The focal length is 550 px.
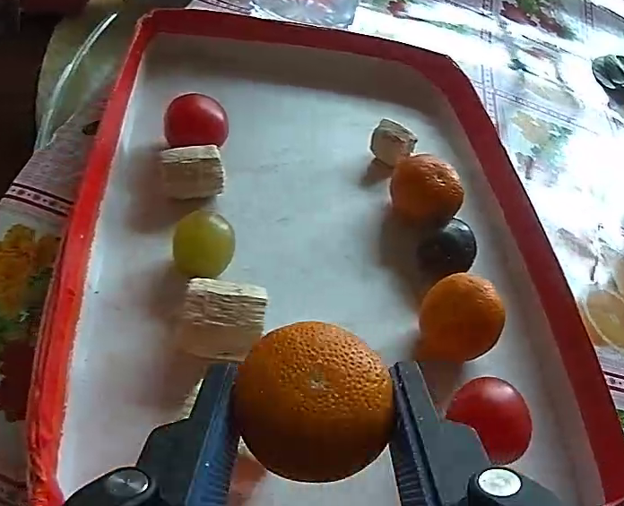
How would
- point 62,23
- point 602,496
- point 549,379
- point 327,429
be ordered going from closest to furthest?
point 327,429, point 602,496, point 549,379, point 62,23

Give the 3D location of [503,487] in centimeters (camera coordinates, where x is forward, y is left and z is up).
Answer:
(7.8, -3.0, -3.7)

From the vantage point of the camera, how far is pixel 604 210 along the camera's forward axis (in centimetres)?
33.4

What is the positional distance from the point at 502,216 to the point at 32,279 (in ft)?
0.76

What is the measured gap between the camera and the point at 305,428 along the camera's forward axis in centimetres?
10.2

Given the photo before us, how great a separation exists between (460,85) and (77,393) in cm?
28.7

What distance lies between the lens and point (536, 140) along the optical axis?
0.37 metres

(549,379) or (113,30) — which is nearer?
(549,379)

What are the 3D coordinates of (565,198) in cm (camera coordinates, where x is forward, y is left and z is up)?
(33.0, -16.4, 3.4)

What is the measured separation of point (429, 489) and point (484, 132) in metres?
0.27

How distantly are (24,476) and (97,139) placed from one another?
0.14m

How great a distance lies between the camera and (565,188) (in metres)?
0.34

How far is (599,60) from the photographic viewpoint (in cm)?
48.4

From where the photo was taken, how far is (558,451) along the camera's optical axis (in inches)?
8.01

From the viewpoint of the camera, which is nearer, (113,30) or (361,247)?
(361,247)

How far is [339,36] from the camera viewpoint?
0.34m

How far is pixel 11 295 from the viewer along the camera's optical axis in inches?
7.90

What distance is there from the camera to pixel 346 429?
0.10m

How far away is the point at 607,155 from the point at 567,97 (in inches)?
3.04

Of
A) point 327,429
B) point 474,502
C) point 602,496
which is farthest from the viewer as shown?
point 602,496

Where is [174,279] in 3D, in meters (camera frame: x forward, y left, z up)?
(0.220, 0.056, -0.011)

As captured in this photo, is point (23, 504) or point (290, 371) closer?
point (290, 371)

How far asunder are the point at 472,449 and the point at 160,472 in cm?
5.3
